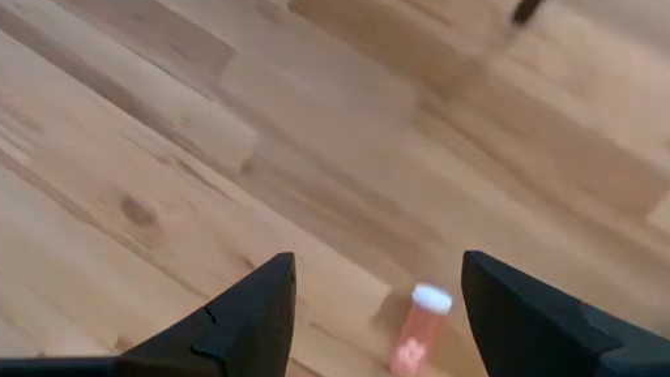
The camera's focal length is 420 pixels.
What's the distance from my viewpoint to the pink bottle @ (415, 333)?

30.9 centimeters

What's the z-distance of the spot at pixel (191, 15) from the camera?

33.1 centimeters

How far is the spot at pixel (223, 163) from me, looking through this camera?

33.1 centimeters

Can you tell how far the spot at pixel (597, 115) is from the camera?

28.0 centimeters

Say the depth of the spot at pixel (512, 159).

29.1 centimeters

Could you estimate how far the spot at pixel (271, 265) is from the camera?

9.5 centimeters

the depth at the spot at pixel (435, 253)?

30.4 centimeters

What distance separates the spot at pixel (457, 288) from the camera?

30.2 centimeters

